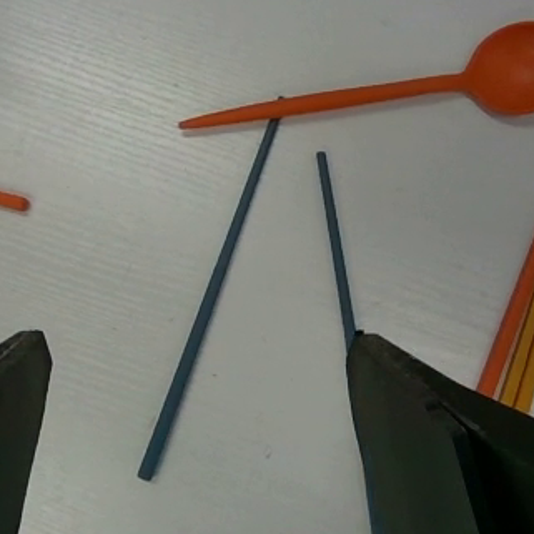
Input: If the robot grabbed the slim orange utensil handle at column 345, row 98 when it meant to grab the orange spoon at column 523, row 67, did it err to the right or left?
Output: left
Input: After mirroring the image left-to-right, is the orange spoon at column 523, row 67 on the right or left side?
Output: left
